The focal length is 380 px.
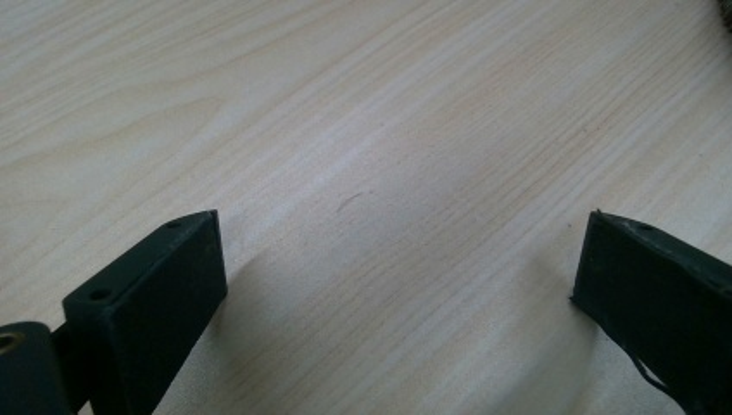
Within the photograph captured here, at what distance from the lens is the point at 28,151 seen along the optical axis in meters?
0.121

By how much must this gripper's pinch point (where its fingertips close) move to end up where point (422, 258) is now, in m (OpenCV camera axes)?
(0.005, 0.008, -0.010)

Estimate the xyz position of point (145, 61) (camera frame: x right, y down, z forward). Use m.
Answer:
(-0.081, -0.054, 0.138)

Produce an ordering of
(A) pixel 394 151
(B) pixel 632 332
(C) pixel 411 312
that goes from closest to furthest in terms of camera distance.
1. (B) pixel 632 332
2. (C) pixel 411 312
3. (A) pixel 394 151

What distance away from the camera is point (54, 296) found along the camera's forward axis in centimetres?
9.9

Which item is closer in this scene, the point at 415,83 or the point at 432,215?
the point at 432,215

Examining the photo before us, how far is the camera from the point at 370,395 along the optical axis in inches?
3.48

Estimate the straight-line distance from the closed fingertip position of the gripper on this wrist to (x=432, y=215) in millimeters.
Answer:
11

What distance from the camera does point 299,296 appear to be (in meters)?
0.099

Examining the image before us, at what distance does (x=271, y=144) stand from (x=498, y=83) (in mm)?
81

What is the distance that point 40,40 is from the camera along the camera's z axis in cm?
14.5

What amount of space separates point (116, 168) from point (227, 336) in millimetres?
66

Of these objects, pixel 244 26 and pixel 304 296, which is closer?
pixel 304 296

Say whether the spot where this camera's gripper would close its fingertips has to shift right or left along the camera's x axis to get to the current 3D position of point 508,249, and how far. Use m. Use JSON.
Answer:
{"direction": "right", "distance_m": 0.029}

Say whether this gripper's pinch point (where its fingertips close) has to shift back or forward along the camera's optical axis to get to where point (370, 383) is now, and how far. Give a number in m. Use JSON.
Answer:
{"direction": "back", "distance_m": 0.023}

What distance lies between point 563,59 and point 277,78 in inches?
4.11

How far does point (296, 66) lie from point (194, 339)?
99 millimetres

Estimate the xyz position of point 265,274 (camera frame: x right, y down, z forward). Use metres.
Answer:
(-0.027, 0.018, 0.101)

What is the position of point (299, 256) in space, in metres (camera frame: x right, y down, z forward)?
(-0.018, 0.014, 0.104)

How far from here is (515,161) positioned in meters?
0.116

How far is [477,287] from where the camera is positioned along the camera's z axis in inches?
3.91

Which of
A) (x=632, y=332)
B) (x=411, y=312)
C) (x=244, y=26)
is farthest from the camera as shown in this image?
(x=244, y=26)

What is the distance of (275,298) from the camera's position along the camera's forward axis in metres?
0.099

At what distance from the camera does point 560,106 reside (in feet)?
0.413

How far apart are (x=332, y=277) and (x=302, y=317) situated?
1.3cm

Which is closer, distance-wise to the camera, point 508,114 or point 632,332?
point 632,332
